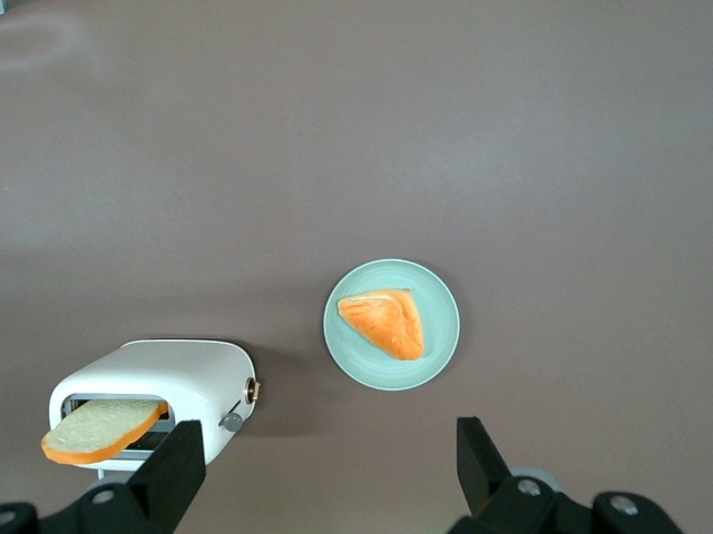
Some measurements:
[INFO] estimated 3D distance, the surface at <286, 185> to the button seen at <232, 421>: 33.6 cm
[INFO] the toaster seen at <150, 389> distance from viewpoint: 51.9 cm
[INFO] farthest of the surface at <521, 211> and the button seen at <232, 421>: the surface at <521, 211>
